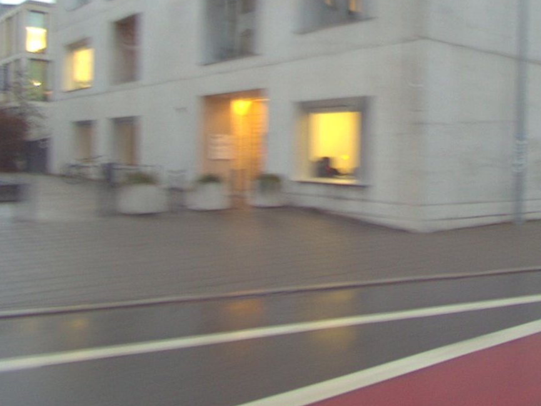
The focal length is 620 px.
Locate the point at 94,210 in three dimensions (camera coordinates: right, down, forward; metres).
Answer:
(-3.68, 0.14, 13.59)

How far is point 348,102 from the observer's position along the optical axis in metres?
14.4

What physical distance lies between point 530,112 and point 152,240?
9.53m

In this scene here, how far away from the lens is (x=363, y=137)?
14.0m

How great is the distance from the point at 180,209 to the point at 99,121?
13934mm

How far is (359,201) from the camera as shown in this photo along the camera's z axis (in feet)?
45.2

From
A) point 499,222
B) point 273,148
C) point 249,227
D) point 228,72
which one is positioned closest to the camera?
point 249,227

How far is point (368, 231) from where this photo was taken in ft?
39.4

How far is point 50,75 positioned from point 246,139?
15153 millimetres

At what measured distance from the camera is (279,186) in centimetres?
1510

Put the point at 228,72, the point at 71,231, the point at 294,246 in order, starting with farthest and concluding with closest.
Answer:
the point at 228,72
the point at 71,231
the point at 294,246

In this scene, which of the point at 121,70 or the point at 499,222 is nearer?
the point at 499,222

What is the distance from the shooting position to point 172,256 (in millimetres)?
9327

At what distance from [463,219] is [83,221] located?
7.69 m

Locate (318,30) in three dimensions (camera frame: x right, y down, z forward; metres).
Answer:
(1.17, -4.02, 14.77)

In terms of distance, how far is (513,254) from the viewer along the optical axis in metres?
10.4

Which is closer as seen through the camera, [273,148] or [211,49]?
[273,148]

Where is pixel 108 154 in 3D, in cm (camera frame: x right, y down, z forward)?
(-644, -189, 2559)

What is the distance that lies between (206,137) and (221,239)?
9.48m

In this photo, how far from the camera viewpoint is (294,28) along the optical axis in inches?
611

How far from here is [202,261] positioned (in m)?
9.04

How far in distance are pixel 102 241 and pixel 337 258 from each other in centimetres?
377
